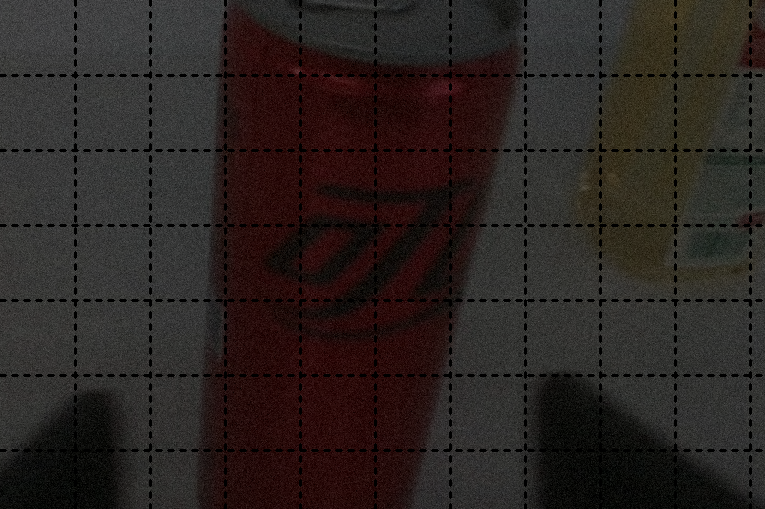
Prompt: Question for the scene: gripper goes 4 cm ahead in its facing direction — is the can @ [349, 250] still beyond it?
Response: Yes

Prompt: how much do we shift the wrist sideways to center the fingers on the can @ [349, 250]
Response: With respect to the gripper tips, the lateral displacement of the can @ [349, 250] is 0.3 cm right.

